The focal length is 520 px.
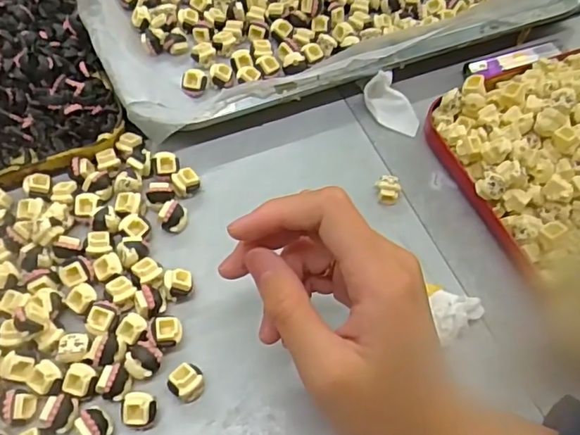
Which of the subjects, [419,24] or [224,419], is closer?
[224,419]

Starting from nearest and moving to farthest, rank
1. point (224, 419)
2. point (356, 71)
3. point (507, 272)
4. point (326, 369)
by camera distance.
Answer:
point (326, 369) < point (224, 419) < point (507, 272) < point (356, 71)

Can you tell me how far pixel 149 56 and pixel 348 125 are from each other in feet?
0.48

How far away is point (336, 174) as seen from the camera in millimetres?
327

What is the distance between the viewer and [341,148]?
0.34m

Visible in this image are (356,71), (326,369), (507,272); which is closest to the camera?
(326,369)

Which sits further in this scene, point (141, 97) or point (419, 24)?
point (419, 24)

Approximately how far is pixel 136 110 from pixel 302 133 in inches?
4.11

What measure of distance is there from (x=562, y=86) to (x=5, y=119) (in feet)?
1.14

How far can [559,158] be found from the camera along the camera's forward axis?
1.004 ft

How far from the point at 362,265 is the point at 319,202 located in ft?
0.10

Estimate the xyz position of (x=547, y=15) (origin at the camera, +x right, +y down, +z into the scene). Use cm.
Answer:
(18.8, -14.7, 38.2)

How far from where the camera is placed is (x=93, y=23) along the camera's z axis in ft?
1.11

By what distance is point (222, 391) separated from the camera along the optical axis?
0.26 metres

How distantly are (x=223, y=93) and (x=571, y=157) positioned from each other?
0.692ft

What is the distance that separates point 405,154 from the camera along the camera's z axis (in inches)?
13.30

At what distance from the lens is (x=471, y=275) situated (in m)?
0.30

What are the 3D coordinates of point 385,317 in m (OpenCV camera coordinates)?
(0.035, 0.037, 0.195)

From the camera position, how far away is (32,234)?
0.28 meters

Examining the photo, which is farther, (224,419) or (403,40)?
(403,40)

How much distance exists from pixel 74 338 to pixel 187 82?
0.18m

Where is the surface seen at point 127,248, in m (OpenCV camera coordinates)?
(-0.087, 0.017, 0.280)

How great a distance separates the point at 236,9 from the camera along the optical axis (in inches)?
14.89
